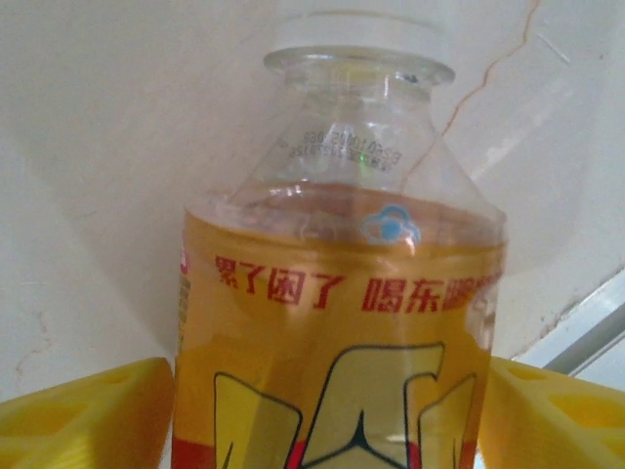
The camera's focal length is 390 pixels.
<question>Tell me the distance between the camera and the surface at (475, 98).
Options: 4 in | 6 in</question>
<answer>4 in</answer>
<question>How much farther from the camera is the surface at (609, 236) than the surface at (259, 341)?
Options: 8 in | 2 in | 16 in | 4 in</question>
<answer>2 in</answer>
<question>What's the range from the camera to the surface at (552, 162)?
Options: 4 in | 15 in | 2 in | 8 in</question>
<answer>4 in</answer>
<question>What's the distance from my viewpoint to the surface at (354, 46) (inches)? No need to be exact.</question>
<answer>4 in</answer>
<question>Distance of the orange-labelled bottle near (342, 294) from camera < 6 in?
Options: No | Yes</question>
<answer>Yes</answer>
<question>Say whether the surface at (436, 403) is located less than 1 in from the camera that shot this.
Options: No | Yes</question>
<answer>No</answer>
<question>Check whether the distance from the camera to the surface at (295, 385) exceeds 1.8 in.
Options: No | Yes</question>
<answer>Yes</answer>
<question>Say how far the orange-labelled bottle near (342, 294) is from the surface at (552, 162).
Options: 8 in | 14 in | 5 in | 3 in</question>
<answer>3 in</answer>
